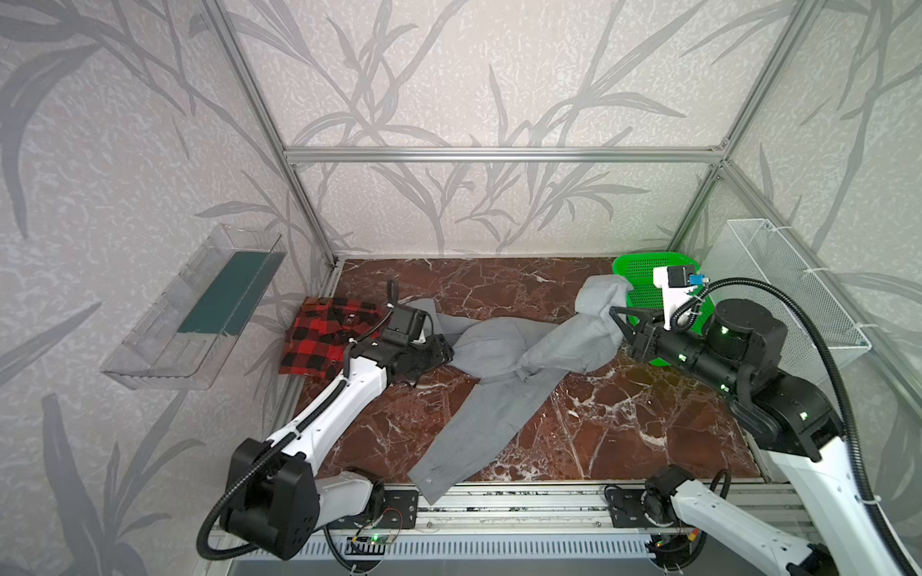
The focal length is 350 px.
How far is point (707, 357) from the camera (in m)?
0.466
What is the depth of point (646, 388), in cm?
94.4
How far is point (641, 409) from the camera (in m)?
0.907
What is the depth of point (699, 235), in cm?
112.1
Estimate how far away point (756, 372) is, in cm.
40.8
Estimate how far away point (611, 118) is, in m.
0.922
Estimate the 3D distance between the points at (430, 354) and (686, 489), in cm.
54.3
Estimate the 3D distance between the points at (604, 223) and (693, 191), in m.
0.272
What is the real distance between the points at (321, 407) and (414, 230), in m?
0.812
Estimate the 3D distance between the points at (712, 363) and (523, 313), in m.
0.661
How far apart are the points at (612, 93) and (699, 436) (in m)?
0.868
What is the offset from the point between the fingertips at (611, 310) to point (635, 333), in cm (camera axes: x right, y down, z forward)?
2.2, 3.4, -4.4
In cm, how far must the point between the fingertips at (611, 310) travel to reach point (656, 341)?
10.2
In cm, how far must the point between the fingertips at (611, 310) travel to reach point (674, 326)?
12.0
